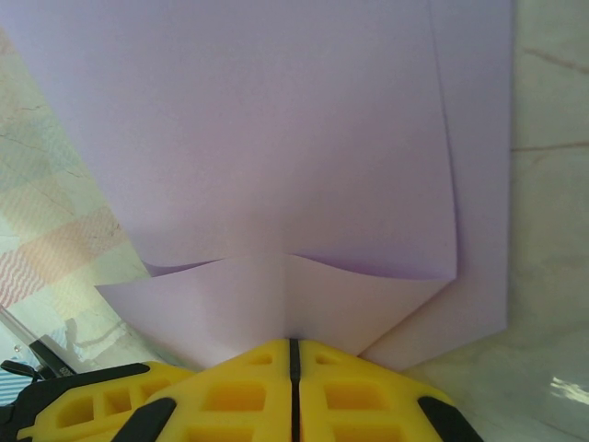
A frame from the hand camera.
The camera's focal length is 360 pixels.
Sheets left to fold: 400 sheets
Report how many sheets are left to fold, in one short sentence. There are 400 sheets left to fold.
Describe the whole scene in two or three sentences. Pale purple sheets of paper lie overlapping on a light surface with a marble-like pattern, and one has its near edge curled up. A yellow and black gripper reaches in from the bottom, right at the curled paper. A pale checked pattern shows on the left.
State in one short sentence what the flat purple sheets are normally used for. Sheets of paper like these are normally used for writing, drawing or crafts.
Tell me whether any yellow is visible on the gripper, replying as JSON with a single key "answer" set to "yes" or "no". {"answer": "yes"}
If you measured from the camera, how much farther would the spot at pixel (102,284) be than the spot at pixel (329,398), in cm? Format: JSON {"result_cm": 9.6}
